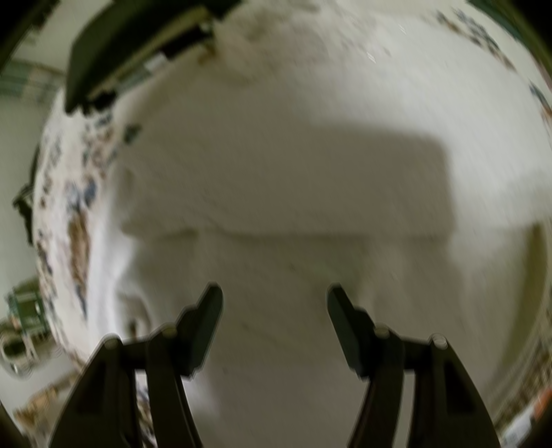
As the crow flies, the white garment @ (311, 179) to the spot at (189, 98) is 5.7 inches.
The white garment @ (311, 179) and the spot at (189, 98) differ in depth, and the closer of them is the white garment @ (311, 179).
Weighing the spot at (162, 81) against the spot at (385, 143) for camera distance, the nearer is the spot at (385, 143).
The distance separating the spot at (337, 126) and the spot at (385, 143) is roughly 1.4 inches.
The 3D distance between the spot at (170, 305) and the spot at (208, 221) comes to 2.8 inches.
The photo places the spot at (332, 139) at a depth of 5.1 inches.
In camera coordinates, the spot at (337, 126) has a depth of 5.0 inches.
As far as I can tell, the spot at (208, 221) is 5.6 inches from the camera.
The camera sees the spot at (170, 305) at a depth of 5.5 inches.
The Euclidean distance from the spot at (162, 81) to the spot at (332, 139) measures 8.3 inches.
